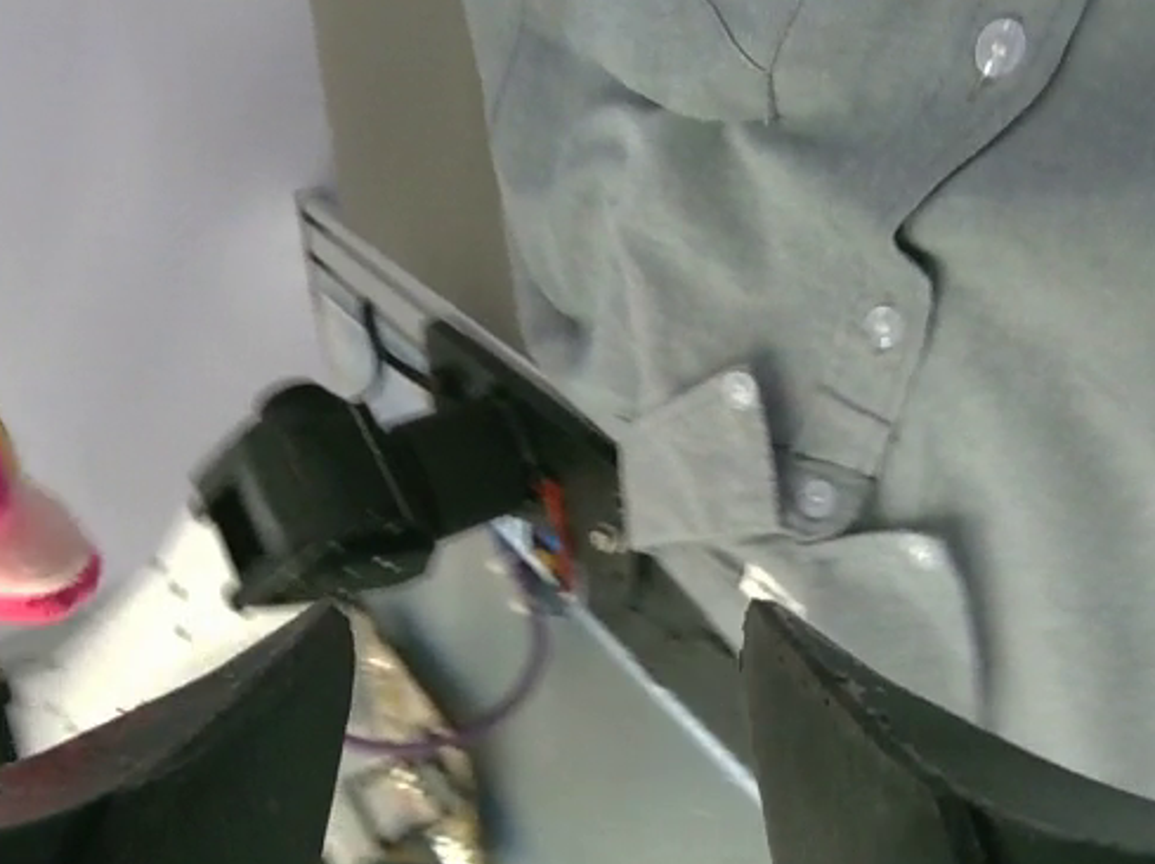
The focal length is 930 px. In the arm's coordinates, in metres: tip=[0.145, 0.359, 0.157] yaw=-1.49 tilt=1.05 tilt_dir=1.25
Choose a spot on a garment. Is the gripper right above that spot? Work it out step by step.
Garment: at (912, 218)
Spot straight below the gripper: (1058, 417)
Offset right in the image ≈ -0.038 m
Offset up in the image ≈ 0.040 m
Image right, in the arm's axes = (cos(yaw), sin(yaw)) = (cos(-1.49), sin(-1.49)) = (0.081, -0.997)
Image up, in the arm's axes = (-sin(yaw), cos(yaw)) = (0.997, 0.081)
Move = offset right · image right + offset up · image up = -0.038 · (0.081, -0.997) + 0.040 · (0.997, 0.081) = (0.037, 0.041) m
Goal = tip + move = (0.145, 0.359) + (0.037, 0.041) = (0.182, 0.400) m
Distance to move = √(0.037² + 0.041²) = 0.055 m
Lined up (within 0.02 m)? 0.055 ≥ 0.02, so no
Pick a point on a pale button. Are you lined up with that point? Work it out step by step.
Pale button: at (1002, 41)
Spot straight below the gripper: (1058, 417)
Offset right in the image ≈ -0.032 m
Offset up in the image ≈ 0.078 m
Image right, in the arm's axes = (cos(yaw), sin(yaw)) = (cos(-1.49), sin(-1.49)) = (0.081, -0.997)
Image up, in the arm's axes = (-sin(yaw), cos(yaw)) = (0.997, 0.081)
Move = offset right · image right + offset up · image up = -0.032 · (0.081, -0.997) + 0.078 · (0.997, 0.081) = (0.075, 0.038) m
Goal = tip + move = (0.145, 0.359) + (0.075, 0.038) = (0.220, 0.397) m
Distance to move = √(0.075² + 0.038²) = 0.084 m
Lined up (within 0.02 m)? 0.084 ≥ 0.02, so no
